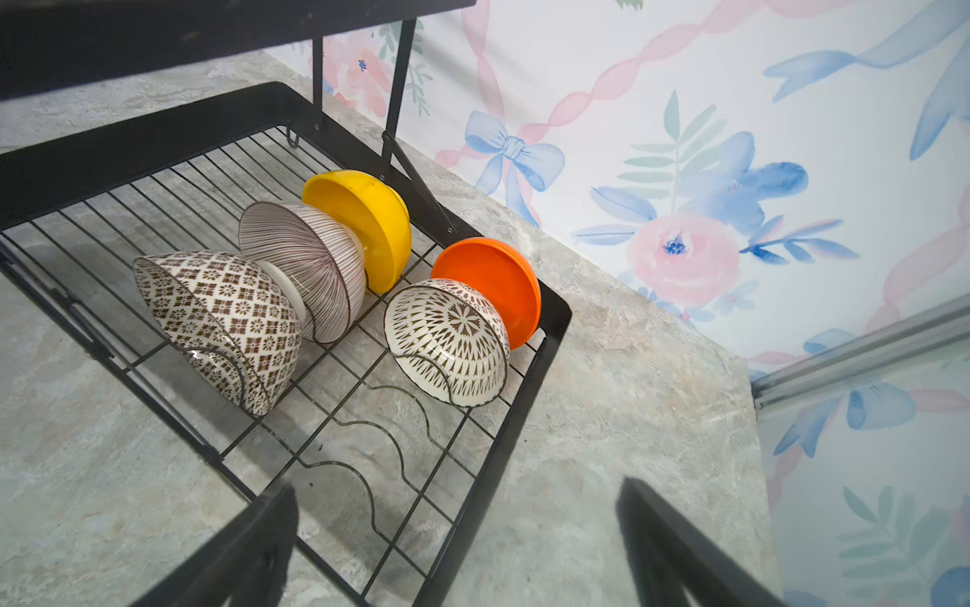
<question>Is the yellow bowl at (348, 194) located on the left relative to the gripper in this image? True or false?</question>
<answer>true</answer>
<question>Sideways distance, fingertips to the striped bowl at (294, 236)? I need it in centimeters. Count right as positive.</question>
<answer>-14.1</answer>
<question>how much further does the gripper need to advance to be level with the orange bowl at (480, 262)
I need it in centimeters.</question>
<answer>23.9</answer>
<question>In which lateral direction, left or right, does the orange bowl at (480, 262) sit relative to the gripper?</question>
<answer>right</answer>
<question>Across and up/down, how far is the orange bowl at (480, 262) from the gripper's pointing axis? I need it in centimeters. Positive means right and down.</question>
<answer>2.3, 2.3</answer>
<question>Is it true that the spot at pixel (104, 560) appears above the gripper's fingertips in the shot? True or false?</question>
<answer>false</answer>
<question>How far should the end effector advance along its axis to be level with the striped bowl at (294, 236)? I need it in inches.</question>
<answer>9.1</answer>
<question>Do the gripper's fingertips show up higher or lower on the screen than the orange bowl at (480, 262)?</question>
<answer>lower</answer>
